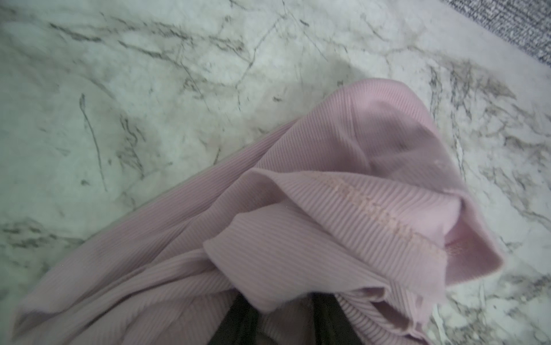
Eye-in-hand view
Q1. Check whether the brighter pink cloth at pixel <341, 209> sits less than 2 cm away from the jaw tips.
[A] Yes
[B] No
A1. [B] No

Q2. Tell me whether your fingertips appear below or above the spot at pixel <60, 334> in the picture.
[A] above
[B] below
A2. [A] above

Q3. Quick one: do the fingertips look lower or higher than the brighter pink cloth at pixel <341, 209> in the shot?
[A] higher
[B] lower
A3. [B] lower

